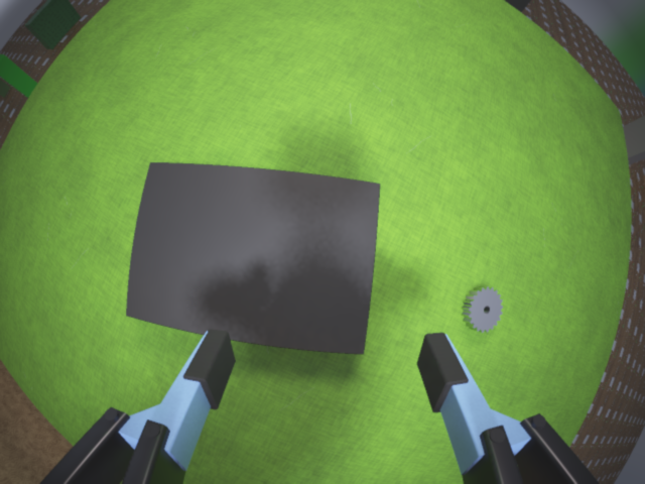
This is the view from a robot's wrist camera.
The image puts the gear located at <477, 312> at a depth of 216 millimetres.
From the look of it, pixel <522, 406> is 221 millimetres from the camera.
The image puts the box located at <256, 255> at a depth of 196 millimetres.
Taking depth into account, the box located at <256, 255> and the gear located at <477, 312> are 200 millimetres apart.
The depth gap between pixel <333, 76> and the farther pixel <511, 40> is 43 millimetres.
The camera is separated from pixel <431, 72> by 260 millimetres.
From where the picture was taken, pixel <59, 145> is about 217 millimetres away.
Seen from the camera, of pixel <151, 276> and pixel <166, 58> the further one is pixel <166, 58>.
